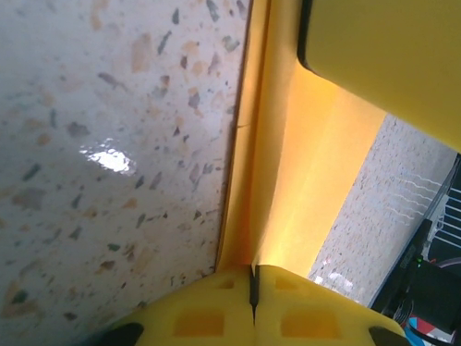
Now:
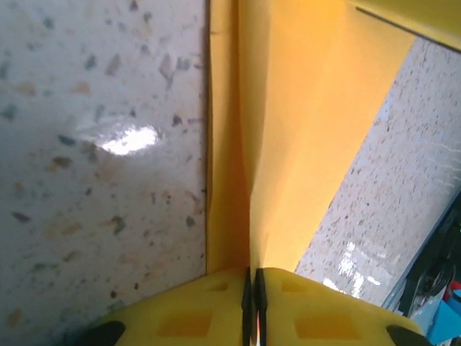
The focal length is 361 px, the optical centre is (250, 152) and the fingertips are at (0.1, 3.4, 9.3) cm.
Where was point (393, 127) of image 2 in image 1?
[365, 184]
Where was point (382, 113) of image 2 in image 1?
[358, 175]
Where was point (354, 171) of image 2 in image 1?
[332, 228]
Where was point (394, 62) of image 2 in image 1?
[371, 131]
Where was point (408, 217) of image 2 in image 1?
[374, 258]
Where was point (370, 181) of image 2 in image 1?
[343, 234]
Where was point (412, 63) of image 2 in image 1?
[385, 129]
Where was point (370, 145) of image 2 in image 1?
[346, 203]
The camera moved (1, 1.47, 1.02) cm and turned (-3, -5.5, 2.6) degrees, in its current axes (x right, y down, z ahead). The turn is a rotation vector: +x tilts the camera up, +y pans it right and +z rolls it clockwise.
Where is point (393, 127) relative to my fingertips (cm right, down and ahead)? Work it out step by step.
Match in image 1: (365, 184)
Lens distortion: small
Corrected for the turn = (365, 184) rotated by (3, 5.5, -2.6) degrees = (405, 160)
Disparity in y = 160 − 127 = 33 px
Pixels from centre = 160 − 152 = 8 px
Depth = (focal length × move down − pixels from centre × move ahead) ÷ disparity = (361 × 1.47 − 8 × 1.02) ÷ 33 = (530.67 − 8.16) ÷ 33 = 522.51 ÷ 33 = 15.8 cm
Right of the camera = (x − centre x) × depth ÷ focal length = (393 − 250) × 15.8 ÷ 361 = 6.3 cm
Down from the camera = (y − centre y) × depth ÷ focal length = (127 − 152) × 15.8 ÷ 361 = -1.1 cm
Offset = (right, down, depth) − fingertips = (6.3, -1.1, 15.8) − (0.1, 3.4, 9.3) = (6.2, -4.5, 6.5) cm
Is that point where the fingertips would close? no
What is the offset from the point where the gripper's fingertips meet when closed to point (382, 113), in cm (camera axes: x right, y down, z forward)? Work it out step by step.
Match in image 1: (358, 175)
Lens distortion: small
Corrected for the turn = (358, 175) rotated by (3, 5.5, -2.6) degrees = (397, 151)
Disparity in y = 151 − 113 = 38 px
Pixels from centre = 151 − 152 = -1 px
Depth = (focal length × move down − pixels from centre × move ahead) ÷ disparity = (361 × 1.47 − (-1) × 1.02) ÷ 38 = (530.67 − (-1.02)) ÷ 38 = 531.69 ÷ 38 = 14.0 cm
Right of the camera = (x − centre x) × depth ÷ focal length = (382 − 250) × 14.0 ÷ 361 = 5.1 cm
Down from the camera = (y − centre y) × depth ÷ focal length = (113 − 152) × 14.0 ÷ 361 = -1.5 cm
Offset = (right, down, depth) − fingertips = (5.1, -1.5, 14.0) − (0.1, 3.4, 9.3) = (5.0, -4.9, 4.7) cm
Is that point where the fingertips would close? no
